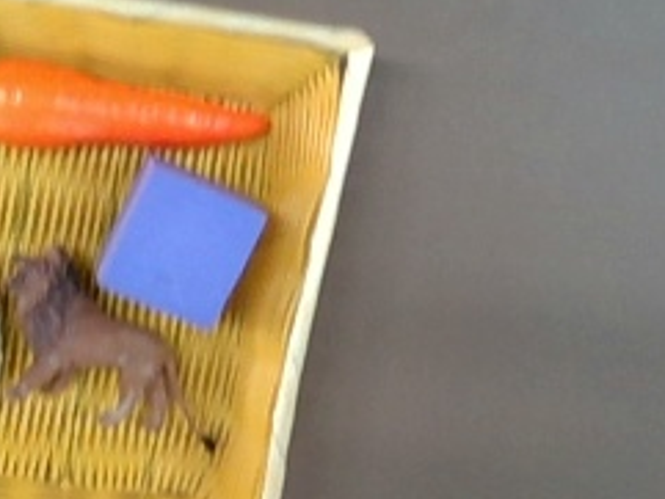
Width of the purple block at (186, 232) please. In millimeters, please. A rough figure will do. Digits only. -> 61
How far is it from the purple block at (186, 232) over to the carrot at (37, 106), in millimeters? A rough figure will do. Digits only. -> 94
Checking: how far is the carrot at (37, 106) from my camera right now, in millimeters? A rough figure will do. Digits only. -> 508
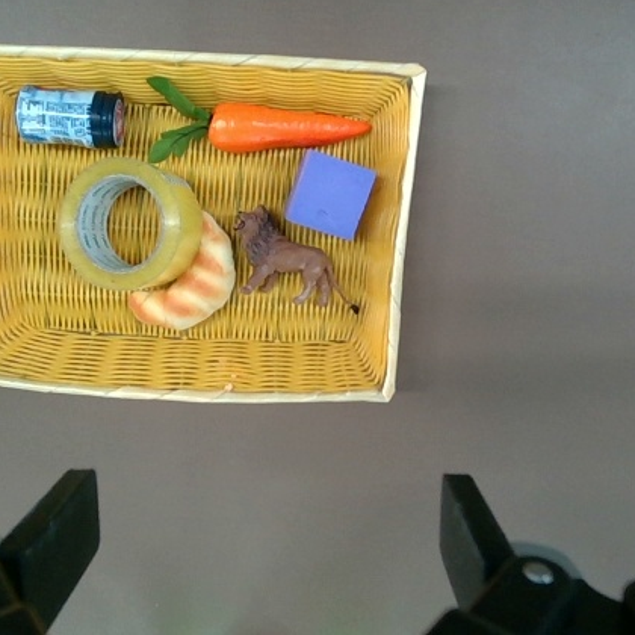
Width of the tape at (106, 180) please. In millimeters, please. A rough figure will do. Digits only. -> 119
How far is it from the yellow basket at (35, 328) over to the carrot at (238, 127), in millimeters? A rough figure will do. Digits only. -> 277
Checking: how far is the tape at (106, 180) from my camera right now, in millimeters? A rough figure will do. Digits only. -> 491
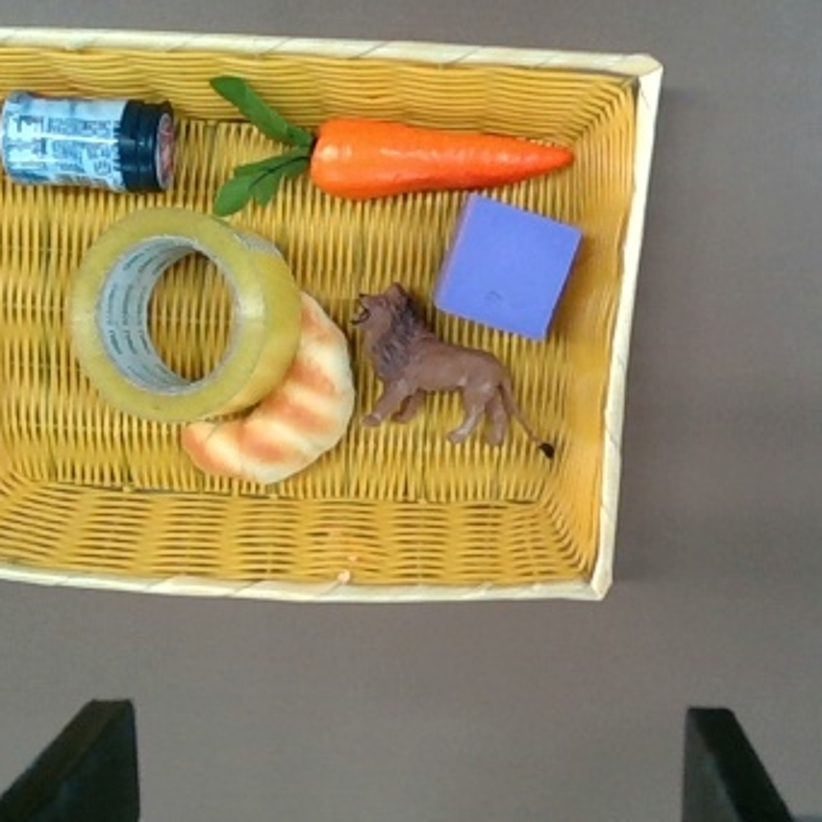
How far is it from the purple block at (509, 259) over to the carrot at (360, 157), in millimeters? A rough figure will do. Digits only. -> 98
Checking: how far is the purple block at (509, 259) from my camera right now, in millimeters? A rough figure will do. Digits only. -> 482
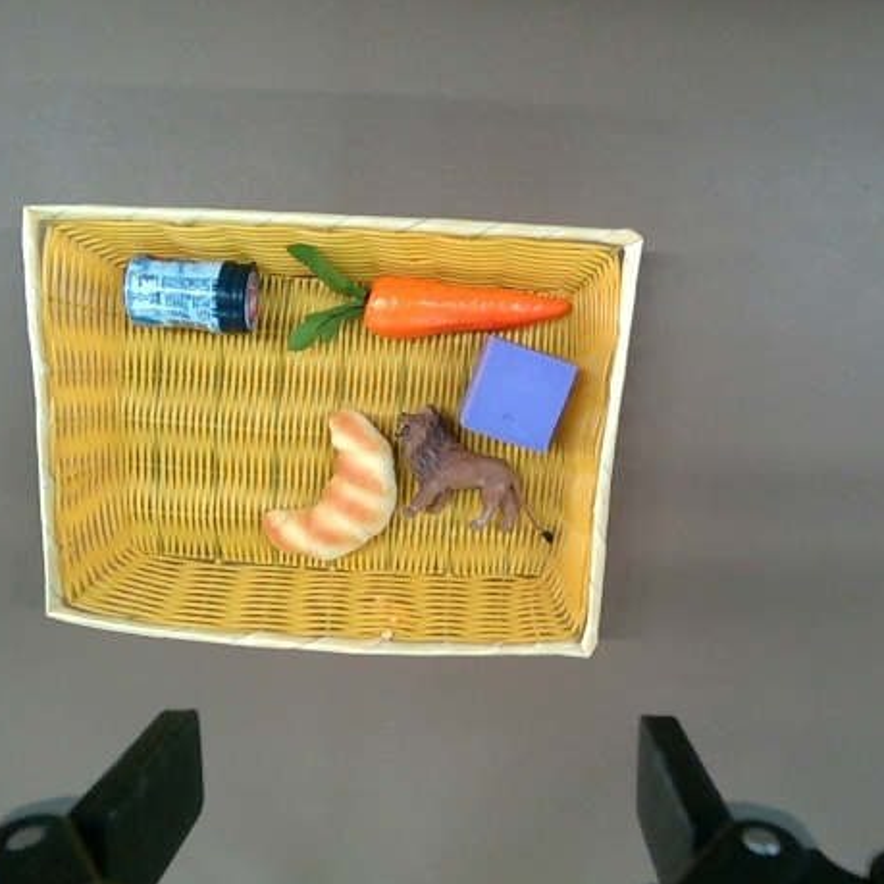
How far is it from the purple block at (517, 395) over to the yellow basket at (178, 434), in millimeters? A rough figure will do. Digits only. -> 258
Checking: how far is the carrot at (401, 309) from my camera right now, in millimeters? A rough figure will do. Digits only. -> 505
